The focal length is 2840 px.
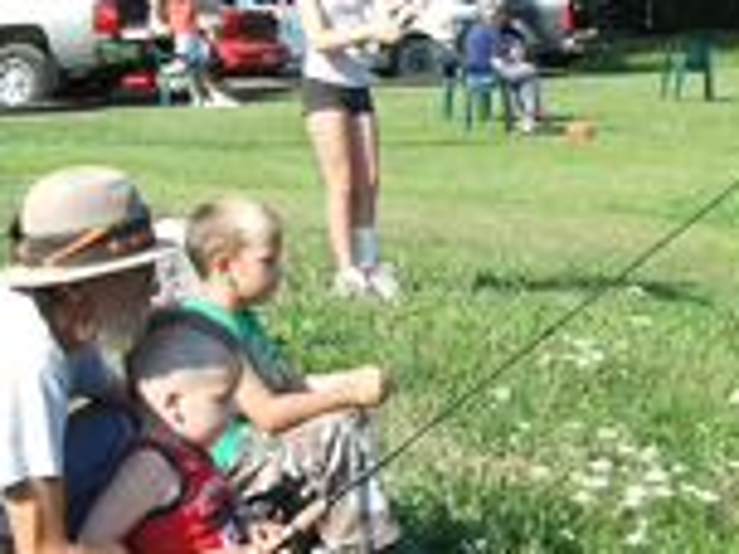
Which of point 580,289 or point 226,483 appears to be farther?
point 580,289

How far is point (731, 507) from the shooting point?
800 cm

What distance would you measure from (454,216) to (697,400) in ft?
18.7

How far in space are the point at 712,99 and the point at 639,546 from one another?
2065 cm

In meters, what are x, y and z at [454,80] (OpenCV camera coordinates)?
(0.80, -1.83, 26.43)

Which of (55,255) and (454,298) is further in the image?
(454,298)

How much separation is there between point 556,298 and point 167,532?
5.59m

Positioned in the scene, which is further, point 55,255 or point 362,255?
point 362,255

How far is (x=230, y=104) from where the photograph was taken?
79.7ft

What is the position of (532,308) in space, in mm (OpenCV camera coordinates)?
(578, 112, 10039)

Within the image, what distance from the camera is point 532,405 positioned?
848 cm

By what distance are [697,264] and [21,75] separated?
43.5 ft

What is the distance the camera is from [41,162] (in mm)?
16621

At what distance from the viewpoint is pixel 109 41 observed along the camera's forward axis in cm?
2580

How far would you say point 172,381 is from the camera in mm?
5075

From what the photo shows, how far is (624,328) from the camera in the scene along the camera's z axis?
10.2 metres

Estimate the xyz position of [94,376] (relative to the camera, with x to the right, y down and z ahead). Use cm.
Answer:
(-49, 18, 510)

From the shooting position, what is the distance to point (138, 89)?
27381 millimetres

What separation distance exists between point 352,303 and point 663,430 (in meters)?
1.41

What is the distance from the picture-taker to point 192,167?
16930 millimetres

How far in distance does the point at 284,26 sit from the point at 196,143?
39.5 ft
